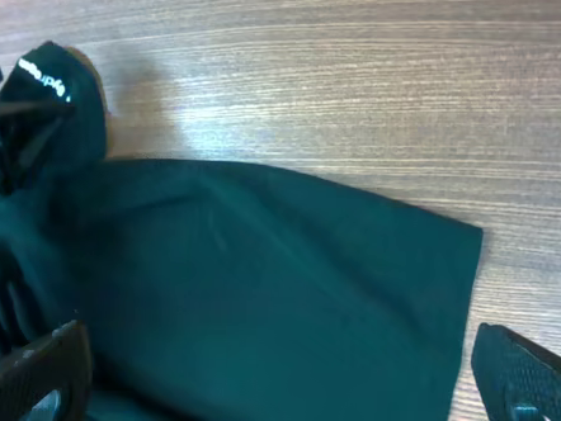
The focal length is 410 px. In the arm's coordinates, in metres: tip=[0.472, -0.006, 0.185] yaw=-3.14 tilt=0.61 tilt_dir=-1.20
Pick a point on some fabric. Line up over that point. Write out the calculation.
Fabric: at (263, 285)
Where the gripper would land: (362, 280)
Gap right in the image ≈ -0.072 m
Gap up in the image ≈ -0.007 m
Image right, in the arm's axes = (cos(yaw), sin(yaw)) = (cos(-3.14), sin(-3.14)) = (-1.000, -0.002)
Image up, in the arm's axes = (-sin(yaw), cos(yaw)) = (0.002, -1.000)
Move = gap right · image right + gap up · image up = -0.072 · (-1.000, -0.002) + (-0.007) · (0.002, -1.000) = (0.072, 0.007) m
Target = tip + move = (0.472, -0.006) + (0.072, 0.007) = (0.544, 0.001) m
Distance to move = √(0.072² + 0.007²) = 0.072 m
Lined up already (within 0.02 m)? 0.072 ≥ 0.02, so no
